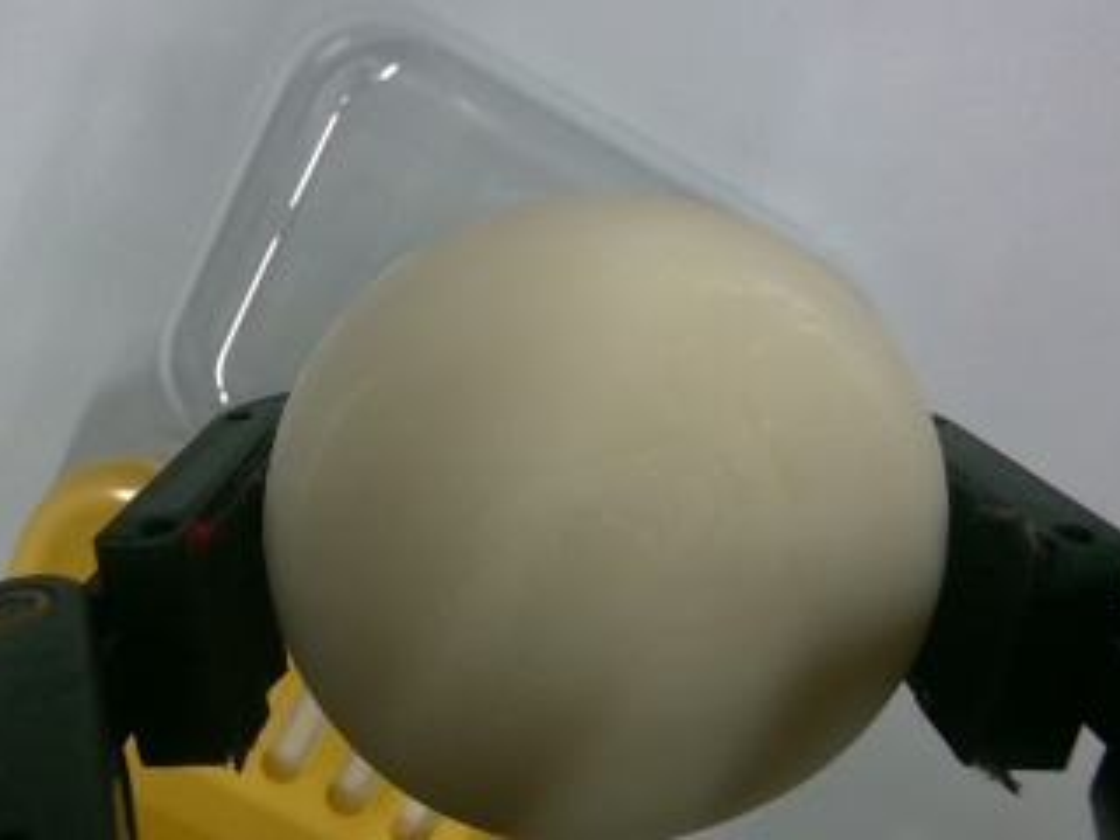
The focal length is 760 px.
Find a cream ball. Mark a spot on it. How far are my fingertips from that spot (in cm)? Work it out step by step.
Where the fingertips would meet: at (573, 463), depth ≈ 11.2 cm
Cream ball: at (610, 488), depth ≈ 6.9 cm
Forward = object depth − fingertip depth = 6.9 − 11.2 = -4.3 cm
Right of the fingertips ≈ -0.1 cm
Down from the fingertips ≈ 0.0 cm
Total distance = √(forward² + right² + down²) = √((-4.3)² + (-0.1)² + 0.0²) = 4.3 cm
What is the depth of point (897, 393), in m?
0.073
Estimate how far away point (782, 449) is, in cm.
7.0
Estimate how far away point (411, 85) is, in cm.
15.9
